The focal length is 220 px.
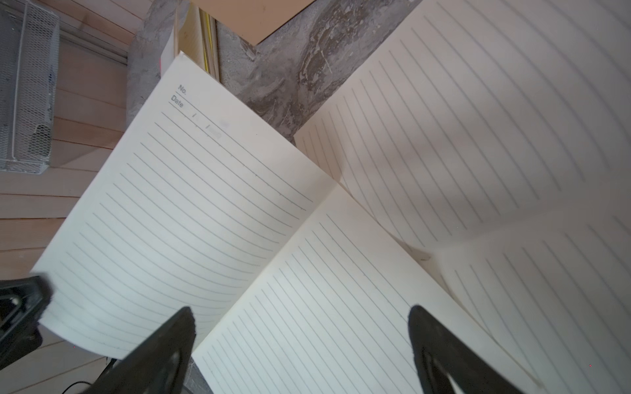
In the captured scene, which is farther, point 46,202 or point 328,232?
point 46,202

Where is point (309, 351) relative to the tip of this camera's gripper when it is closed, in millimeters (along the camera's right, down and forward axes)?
(5, 74, 93)

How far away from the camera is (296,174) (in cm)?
16.8

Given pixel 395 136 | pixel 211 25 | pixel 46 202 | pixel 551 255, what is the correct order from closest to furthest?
1. pixel 551 255
2. pixel 395 136
3. pixel 211 25
4. pixel 46 202

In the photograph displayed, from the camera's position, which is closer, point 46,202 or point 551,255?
point 551,255

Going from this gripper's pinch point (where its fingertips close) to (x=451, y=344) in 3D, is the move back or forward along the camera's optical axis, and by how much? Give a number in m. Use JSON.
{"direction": "back", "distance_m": 0.024}

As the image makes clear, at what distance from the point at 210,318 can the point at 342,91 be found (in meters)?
0.232

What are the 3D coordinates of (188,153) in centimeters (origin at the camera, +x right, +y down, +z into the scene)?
(-7.9, -2.6, 15.2)

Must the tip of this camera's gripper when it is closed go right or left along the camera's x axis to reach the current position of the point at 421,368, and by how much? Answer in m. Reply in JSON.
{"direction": "right", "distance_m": 0.046}

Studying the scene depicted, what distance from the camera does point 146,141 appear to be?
0.148 meters

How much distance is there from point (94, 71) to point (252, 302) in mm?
782

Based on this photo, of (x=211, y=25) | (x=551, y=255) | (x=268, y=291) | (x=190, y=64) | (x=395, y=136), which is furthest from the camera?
(x=211, y=25)

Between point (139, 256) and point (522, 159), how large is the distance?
25.1 cm

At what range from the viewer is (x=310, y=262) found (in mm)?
193

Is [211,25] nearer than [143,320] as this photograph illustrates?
No

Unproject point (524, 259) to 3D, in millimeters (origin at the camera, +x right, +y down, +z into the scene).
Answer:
(118, 32, 117)

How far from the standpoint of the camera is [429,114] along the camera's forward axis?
0.485 ft

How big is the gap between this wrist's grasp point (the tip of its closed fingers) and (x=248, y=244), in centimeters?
9.9

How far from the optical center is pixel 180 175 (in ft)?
0.508

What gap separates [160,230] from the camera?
0.530 ft

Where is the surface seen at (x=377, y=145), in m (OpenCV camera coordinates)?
(0.057, -0.035, 0.169)

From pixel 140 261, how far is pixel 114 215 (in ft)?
0.116

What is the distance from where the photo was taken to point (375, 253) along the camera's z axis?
164mm

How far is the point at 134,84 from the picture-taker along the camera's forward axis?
564 mm

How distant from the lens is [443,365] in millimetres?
74

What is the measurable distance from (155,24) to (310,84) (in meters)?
0.506

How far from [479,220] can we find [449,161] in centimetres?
3.7
